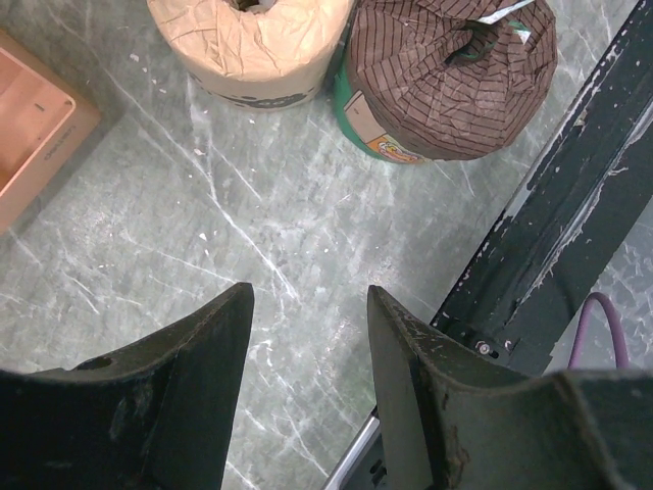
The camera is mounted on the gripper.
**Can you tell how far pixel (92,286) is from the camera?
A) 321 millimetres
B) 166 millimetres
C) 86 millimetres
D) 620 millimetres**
A

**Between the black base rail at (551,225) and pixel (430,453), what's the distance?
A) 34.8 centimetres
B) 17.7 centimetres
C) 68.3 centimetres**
A

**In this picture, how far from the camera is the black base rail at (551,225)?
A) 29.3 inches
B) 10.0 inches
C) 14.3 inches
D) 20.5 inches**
C

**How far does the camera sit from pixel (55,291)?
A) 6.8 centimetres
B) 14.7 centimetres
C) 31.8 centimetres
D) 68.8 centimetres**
C

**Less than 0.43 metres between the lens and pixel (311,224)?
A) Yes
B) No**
A

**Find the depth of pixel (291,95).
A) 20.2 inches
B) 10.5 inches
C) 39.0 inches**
B

